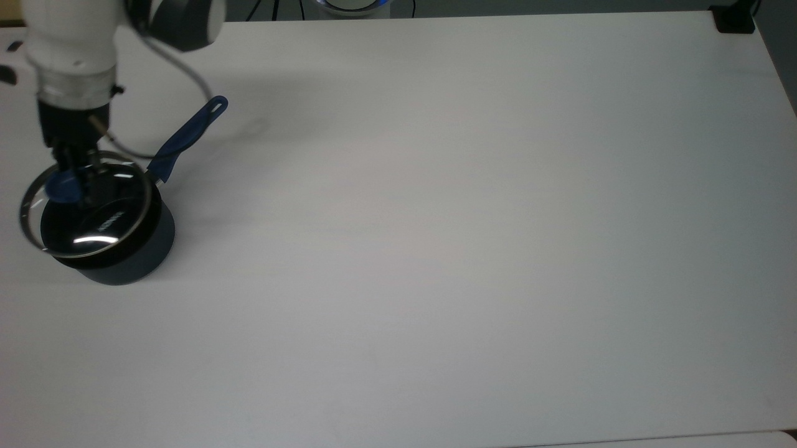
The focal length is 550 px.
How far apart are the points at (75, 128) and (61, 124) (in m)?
0.014
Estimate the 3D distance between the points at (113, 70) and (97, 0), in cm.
8.9
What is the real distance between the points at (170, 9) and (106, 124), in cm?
16.5
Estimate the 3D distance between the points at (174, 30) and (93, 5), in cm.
9.2
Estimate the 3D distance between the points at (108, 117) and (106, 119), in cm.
0.4
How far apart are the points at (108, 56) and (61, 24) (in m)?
0.062
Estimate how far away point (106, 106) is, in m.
0.644
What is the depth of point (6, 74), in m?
0.583
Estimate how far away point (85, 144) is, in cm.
65.1
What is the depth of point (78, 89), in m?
0.589
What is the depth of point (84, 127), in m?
0.635
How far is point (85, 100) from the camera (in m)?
0.602
